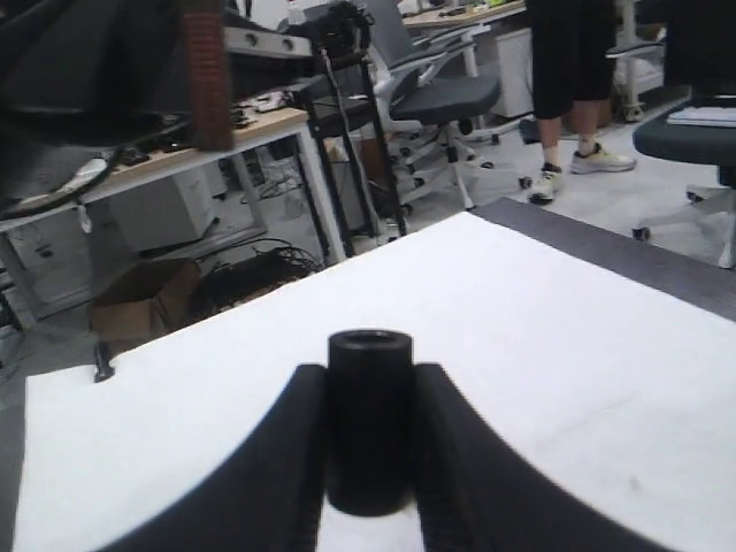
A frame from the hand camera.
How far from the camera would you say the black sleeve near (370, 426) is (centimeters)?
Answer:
10.5 centimeters
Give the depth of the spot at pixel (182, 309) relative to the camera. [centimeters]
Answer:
200.8 centimeters
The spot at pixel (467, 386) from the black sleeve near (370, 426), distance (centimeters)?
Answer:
39.8 centimeters
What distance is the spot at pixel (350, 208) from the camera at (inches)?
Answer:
97.3 inches
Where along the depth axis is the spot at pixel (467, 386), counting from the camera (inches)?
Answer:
19.1 inches
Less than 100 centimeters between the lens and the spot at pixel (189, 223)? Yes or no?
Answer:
no
